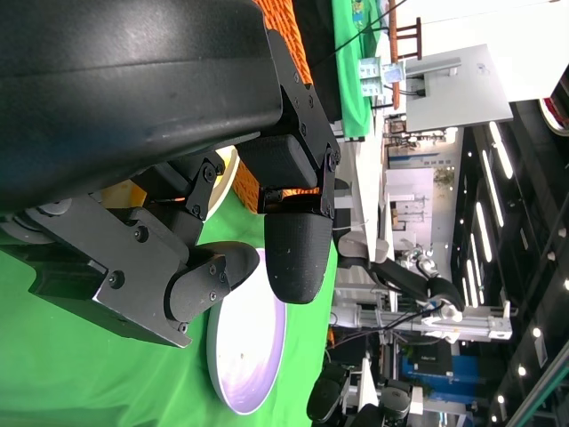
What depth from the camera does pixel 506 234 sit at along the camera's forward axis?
5.553 m

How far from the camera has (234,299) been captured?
42.5 cm

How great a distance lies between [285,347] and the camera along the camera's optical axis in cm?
59.0

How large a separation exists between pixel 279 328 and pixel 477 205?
238.68 inches

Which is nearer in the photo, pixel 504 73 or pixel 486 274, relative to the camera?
pixel 504 73

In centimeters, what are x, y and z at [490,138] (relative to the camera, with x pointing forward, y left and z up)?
(552.2, -319.7, 121.0)

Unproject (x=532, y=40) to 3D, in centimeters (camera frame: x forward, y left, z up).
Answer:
(165.9, -116.6, 83.7)

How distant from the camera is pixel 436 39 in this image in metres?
1.719

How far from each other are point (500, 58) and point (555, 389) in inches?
199.95

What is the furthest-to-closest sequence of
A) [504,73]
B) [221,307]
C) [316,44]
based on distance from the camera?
[504,73] > [316,44] > [221,307]

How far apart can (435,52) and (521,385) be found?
5.558 m

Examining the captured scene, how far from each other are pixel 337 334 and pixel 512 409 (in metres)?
4.290

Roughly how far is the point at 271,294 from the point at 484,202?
238.70 inches

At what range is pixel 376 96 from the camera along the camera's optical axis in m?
1.082

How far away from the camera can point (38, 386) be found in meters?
0.208

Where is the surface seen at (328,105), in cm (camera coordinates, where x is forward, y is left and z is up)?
(96.8, -10.6, 30.2)

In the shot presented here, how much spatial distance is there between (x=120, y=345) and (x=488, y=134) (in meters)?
6.353

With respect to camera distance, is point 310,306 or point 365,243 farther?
point 365,243

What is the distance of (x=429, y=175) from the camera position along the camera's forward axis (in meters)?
5.807

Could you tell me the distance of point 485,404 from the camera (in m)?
5.350

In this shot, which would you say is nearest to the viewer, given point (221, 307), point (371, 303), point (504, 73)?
point (221, 307)

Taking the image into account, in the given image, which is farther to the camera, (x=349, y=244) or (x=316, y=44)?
(x=349, y=244)

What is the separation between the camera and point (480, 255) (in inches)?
227.61
